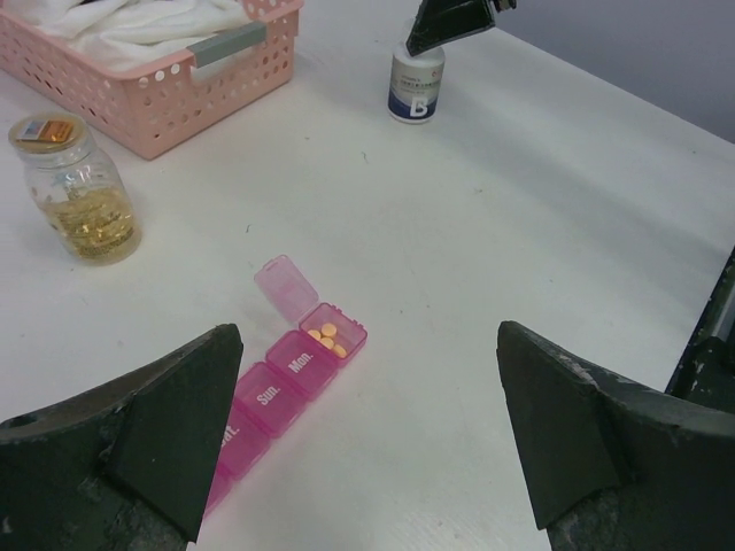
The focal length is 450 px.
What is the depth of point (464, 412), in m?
0.280
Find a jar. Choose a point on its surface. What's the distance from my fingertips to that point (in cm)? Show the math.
Where the fingertips would meet: pixel (367, 332), depth ≈ 14.9 cm
Jar: pixel (79, 201), depth ≈ 26.9 cm
Ahead = object depth − fingertip depth = 26.9 − 14.9 = 12.0 cm
Right of the fingertips ≈ -17.6 cm
Down from the fingertips ≈ -6.4 cm
Total distance = √(ahead² + right² + down²) = √(12.0² + (-17.6)² + (-6.4)²) = 22.2 cm
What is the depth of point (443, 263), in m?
0.352
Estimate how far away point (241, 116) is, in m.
0.433
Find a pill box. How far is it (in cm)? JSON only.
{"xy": [276, 385], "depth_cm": 25.3}
